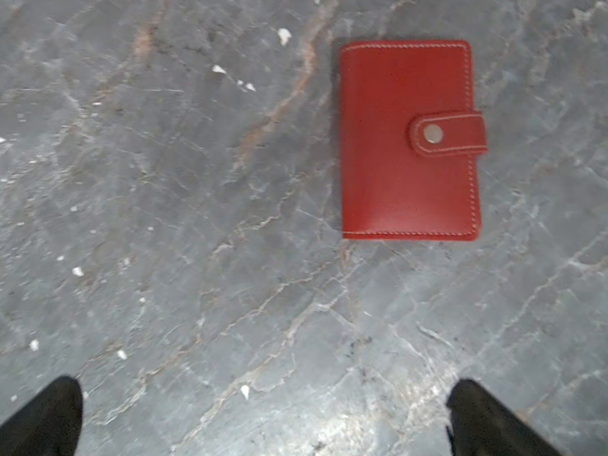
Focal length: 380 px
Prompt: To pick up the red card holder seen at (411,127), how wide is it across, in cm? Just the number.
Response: 7.8

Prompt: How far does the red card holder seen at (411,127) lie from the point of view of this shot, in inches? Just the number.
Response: 8.1

